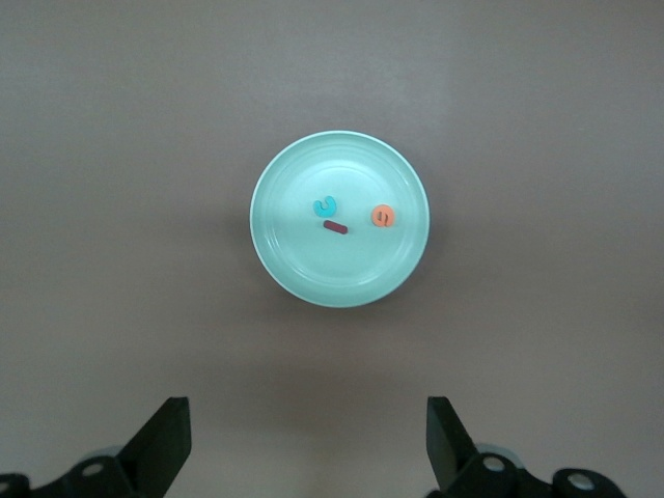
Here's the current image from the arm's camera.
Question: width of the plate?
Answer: 0.197 m

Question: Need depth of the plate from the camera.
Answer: 0.465 m

